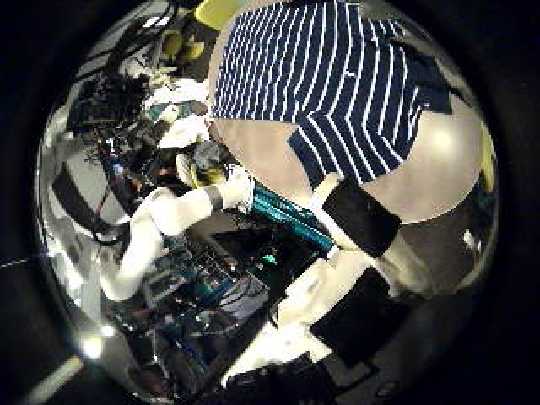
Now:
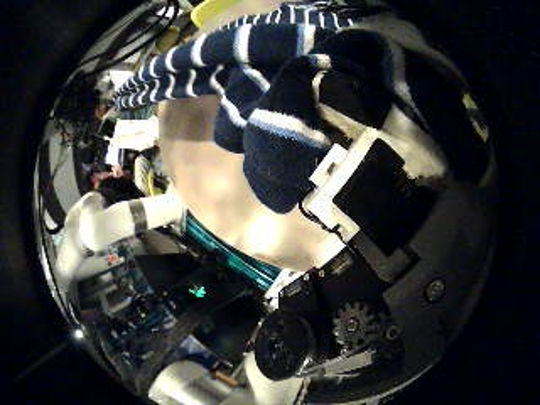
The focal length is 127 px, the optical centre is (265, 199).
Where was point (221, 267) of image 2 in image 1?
[290, 234]
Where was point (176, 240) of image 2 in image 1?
[241, 218]
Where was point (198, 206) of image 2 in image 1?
[276, 181]
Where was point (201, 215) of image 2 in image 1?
[280, 188]
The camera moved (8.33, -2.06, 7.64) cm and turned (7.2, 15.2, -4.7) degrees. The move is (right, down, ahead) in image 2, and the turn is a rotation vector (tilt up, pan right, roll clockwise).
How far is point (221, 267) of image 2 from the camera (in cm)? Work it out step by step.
In image 1: (290, 234)
Lens distortion: too large to triangulate
Depth by eye ≈ 32.1 cm
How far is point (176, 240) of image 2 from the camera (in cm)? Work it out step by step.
In image 1: (241, 218)
Lens distortion: too large to triangulate
Depth by eye ≈ 37.2 cm
